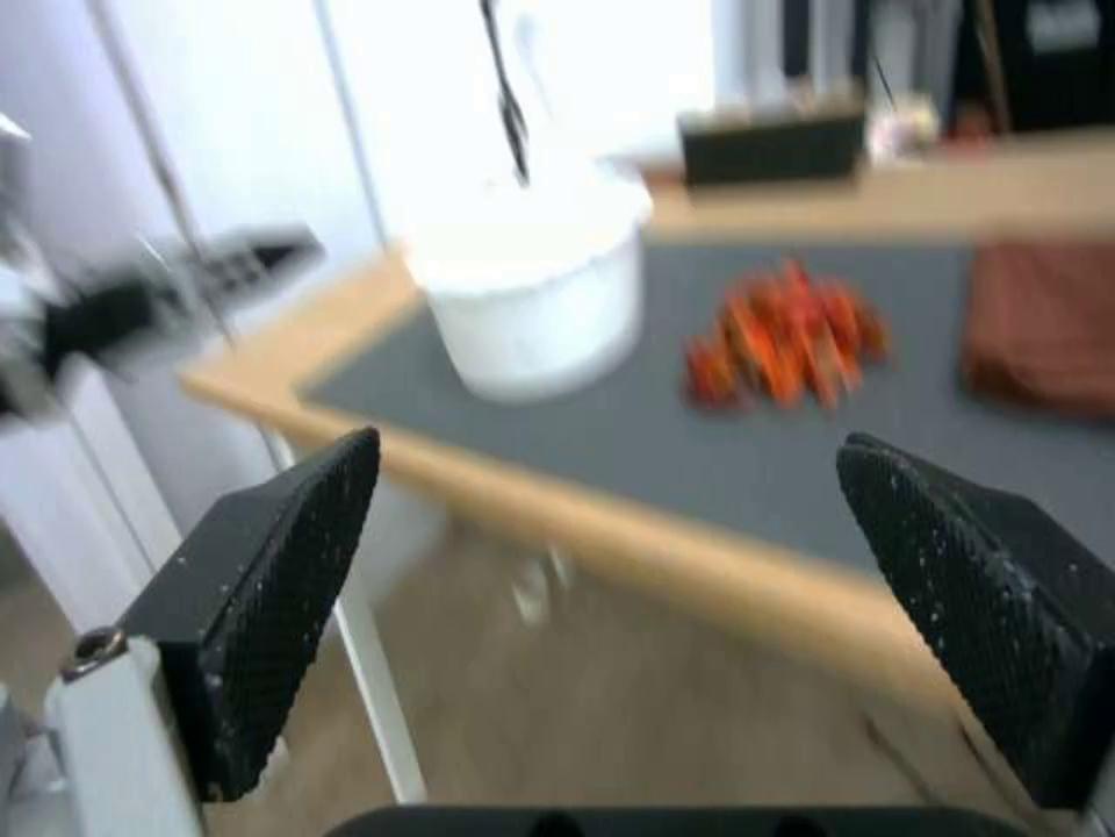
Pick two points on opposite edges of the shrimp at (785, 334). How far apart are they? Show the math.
Real span ≈ 14.5 cm
Opposite edges: (701, 335), (887, 333)
Span in the image = √((887 − 701)² + (335 − 333)²) = 186 px
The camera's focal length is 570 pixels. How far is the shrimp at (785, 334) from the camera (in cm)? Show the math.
Depth = focal length × real span / span in the image = 570 × 14.5 / 186 = 44.4 cm
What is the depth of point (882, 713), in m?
1.016
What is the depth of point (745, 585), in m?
0.296
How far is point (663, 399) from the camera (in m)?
0.446
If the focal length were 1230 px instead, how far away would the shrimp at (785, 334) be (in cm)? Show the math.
Depth = focal length × real span / span in the image = 1230 × 14.5 / 186 = 95.9 cm
